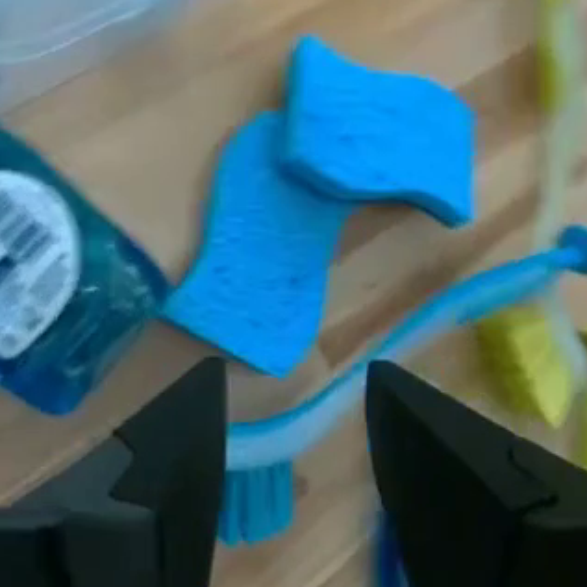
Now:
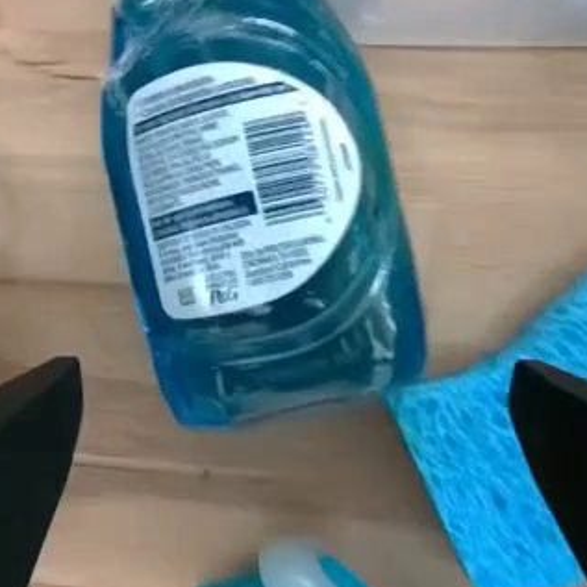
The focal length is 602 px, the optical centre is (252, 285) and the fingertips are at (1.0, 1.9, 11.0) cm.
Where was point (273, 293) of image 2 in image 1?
[60, 302]
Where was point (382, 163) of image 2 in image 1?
[68, 186]
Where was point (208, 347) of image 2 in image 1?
[45, 356]
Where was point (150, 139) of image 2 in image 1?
out of view
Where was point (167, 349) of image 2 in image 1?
[23, 375]
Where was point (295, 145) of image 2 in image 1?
[13, 209]
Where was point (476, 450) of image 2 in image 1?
[226, 306]
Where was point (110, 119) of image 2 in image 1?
out of view
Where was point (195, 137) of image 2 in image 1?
out of view
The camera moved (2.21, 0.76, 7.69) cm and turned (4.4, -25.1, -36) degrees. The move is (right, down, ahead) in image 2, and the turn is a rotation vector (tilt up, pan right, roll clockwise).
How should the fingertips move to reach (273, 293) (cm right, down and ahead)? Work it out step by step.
Match in image 1: (60, 302)
Lens distortion: small
With the camera's turn undone = (60, 302) rotated by (-4.4, 25.1, 36) degrees = (325, 312)
Parallax in x = 325 - 273 = 52 px
Pixels from centre = 325 - 252 = 73 px
Depth = (focal length × move right - pixels from centre × move ahead) / parallax = (602 × 2.21 - 73 × 7.69) / 52 = (1330.42 - 561.37) / 52 = 769.05 / 52 = 14.8 cm
Right of the camera = (x - centre x) × depth / focal length = (273 - 252) × 14.8 / 602 = 0.5 cm
Down from the camera = (y - centre y) × depth / focal length = (293 - 285) × 14.8 / 602 = 0.2 cm
Offset = (right, down, depth) - fingertips = (0.5, 0.2, 14.8) - (1.0, 1.9, 11.0) = (-0.5, -1.7, 3.8) cm
Would the fingertips close on that exact spot? no
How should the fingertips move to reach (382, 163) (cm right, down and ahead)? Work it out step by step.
Match in image 1: (68, 186)
Lens distortion: small
With the camera's turn undone = (68, 186) rotated by (-4.4, 25.1, 36) degrees = (398, 225)
Parallax in y = 225 - 163 = 62 px
Pixels from centre = 225 - 285 = -60 px
Depth = (focal length × move down - pixels from centre × move ahead) / parallax = (602 × 0.76 - (-60) × 7.69) / 62 = (457.52 - (-461.4)) / 62 = 918.92 / 62 = 14.8 cm
Right of the camera = (x - centre x) × depth / focal length = (382 - 252) × 14.8 / 602 = 3.2 cm
Down from the camera = (y - centre y) × depth / focal length = (163 - 285) × 14.8 / 602 = -3.0 cm
Offset = (right, down, depth) - fingertips = (3.2, -3.0, 14.8) - (1.0, 1.9, 11.0) = (2.2, -4.9, 3.8) cm
Would the fingertips close on that exact spot? no
